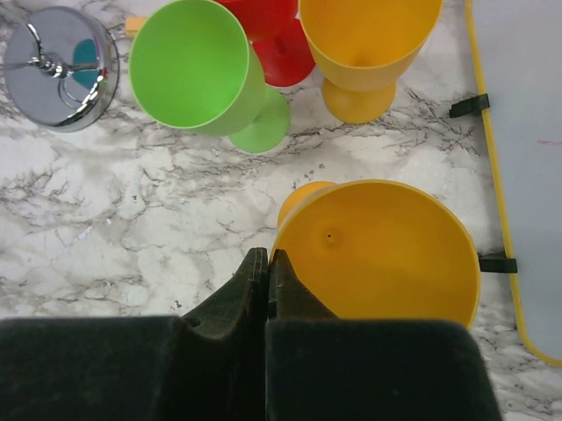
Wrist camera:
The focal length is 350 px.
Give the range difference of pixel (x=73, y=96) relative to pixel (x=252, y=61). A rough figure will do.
Roughly 184 mm farther from the camera.
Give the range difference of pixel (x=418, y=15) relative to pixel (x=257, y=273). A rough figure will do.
Roughly 110 mm farther from the camera.
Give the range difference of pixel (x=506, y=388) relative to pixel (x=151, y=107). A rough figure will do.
Roughly 111 mm farther from the camera.
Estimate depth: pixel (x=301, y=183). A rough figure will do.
The camera is 375 mm from pixel (x=301, y=183).
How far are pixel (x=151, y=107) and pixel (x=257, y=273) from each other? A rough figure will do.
Somewhere around 172 mm.
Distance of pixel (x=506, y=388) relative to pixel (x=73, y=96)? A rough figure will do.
I get 570 mm.
